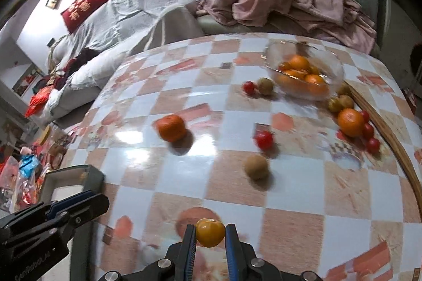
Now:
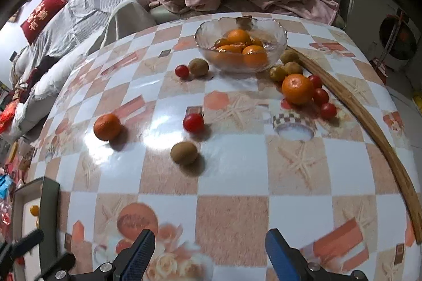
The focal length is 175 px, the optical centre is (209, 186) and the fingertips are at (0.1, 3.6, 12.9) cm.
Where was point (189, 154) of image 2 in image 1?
[261, 170]
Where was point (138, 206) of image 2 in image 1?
[202, 211]
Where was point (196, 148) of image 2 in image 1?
[267, 164]
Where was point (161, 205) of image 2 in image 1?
[228, 212]
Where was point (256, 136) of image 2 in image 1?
[316, 161]
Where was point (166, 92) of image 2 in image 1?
[233, 105]
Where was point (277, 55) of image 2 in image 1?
[335, 88]
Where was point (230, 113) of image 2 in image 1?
[295, 136]
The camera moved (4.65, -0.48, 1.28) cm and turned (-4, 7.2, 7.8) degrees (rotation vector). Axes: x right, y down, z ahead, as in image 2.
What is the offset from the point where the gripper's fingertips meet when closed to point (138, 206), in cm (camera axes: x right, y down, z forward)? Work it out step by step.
Match in image 1: (202, 211)
Lens distortion: too large to triangulate
Depth ≈ 17.2 cm
Right of the camera ≈ -7.4 cm
Down from the camera ≈ 2.1 cm
From the fingertips = (right, down, depth) − fingertips = (-7.4, 2.1, 17.2) − (0.1, 3.6, 12.9) = (-7.5, -1.5, 4.3) cm
Between the fingers? no
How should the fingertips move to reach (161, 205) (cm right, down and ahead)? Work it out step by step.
Match in image 1: (228, 212)
Lens distortion: small
With the camera's turn undone = (228, 212) rotated by (4, -7.2, -7.8) degrees = (208, 198)
Shift in x = 208 − 161 = 47 px
Pixels from centre = 208 − 209 = -1 px
Depth = (focal length × move right − pixels from centre × move ahead) ÷ shift = (175 × 4.65 − (-1) × 1.28) ÷ 47 = (813.75 − (-1.28)) ÷ 47 = 815.03 ÷ 47 = 17.3 cm
Right of the camera ≈ -4.9 cm
Down from the camera ≈ 1.9 cm
From the fingertips = (right, down, depth) − fingertips = (-4.9, 1.9, 17.3) − (0.1, 3.6, 12.9) = (-5.0, -1.7, 4.4) cm
Between the fingers? no
